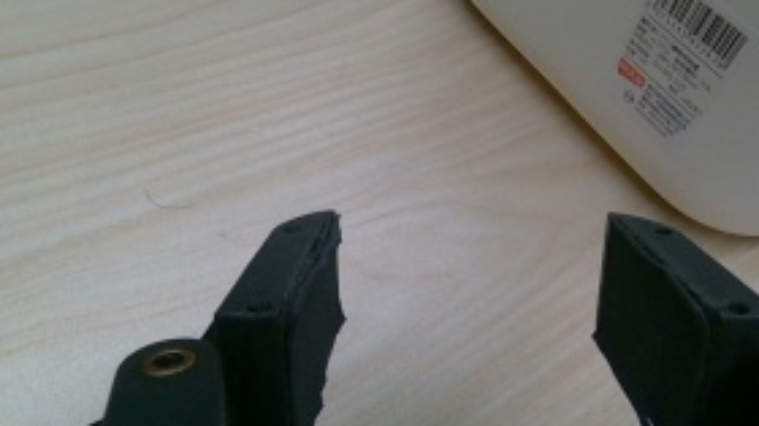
Width-wise, the paper barcode label near (x=684, y=47) comes in at 1.1 inches.
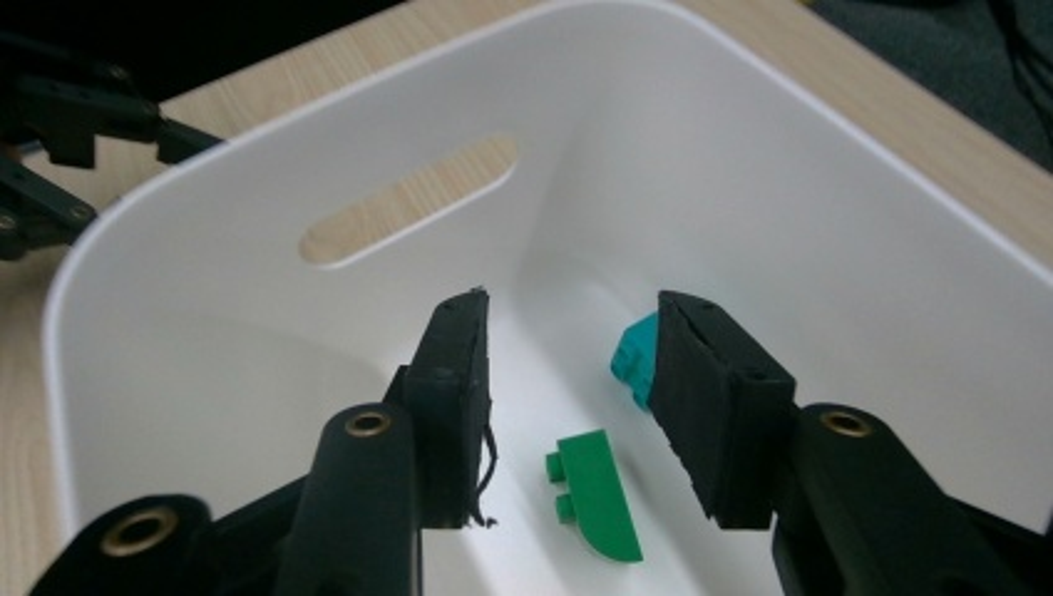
Width-wise, the green block near (x=594, y=505) comes in at 1.1 inches.
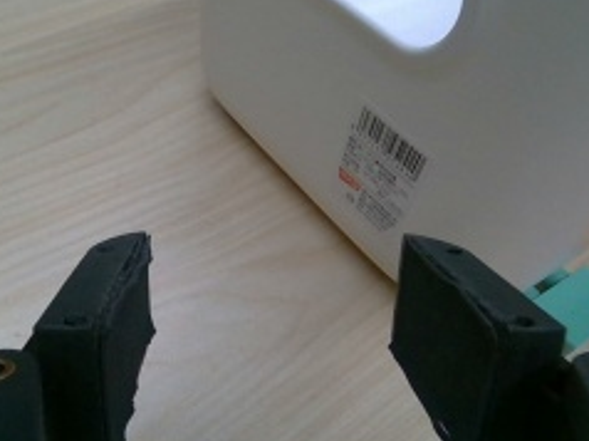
Width-wise, the white sticker comes in at 1.0 inches.
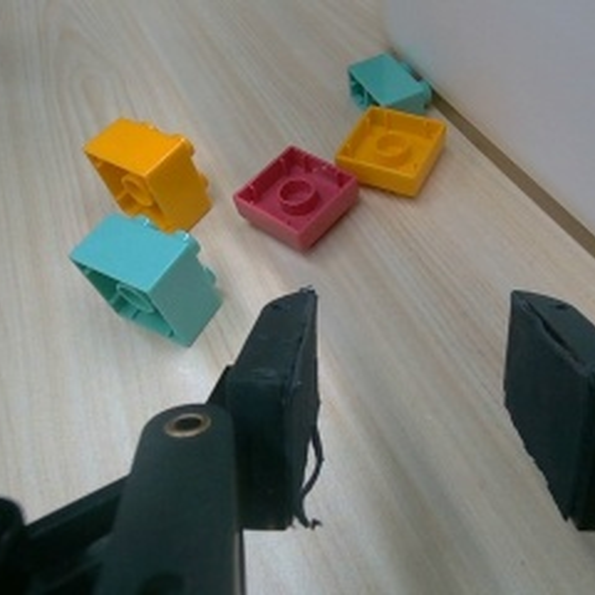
Width-wise, the small teal brick near (x=142, y=268) comes in at 1.7 inches.
